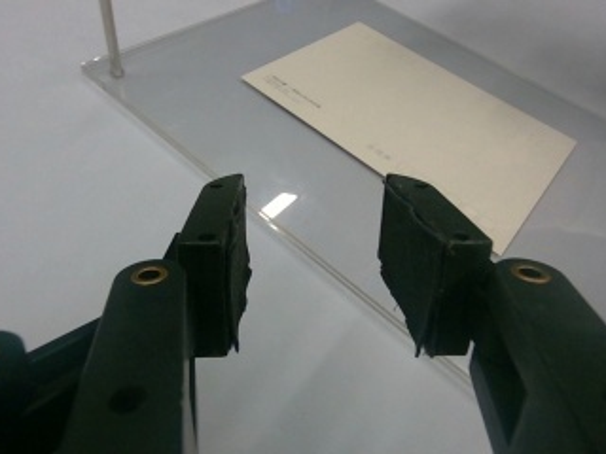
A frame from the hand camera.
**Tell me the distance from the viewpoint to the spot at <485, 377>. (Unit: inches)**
Roughly 3.0 in

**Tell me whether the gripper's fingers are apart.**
Yes, there is an open gap between the two fingers.

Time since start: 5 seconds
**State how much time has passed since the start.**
5 seconds have passed since the start.

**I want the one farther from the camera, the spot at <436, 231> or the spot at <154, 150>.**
The spot at <154, 150>

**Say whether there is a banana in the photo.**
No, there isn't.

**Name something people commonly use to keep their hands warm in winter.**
People commonly wear gloves or mittens to keep their hands warm.

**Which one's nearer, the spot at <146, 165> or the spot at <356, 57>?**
The spot at <146, 165>

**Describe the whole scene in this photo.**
Two dark gripper fingers with brass-coloured fittings reach into view over a pale surface. Beyond them is a clear, see-through shelf or platform with a thin post at one corner. A cream-coloured rectangular card with faint print lies flat on it.

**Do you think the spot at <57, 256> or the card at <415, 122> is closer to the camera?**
The spot at <57, 256>

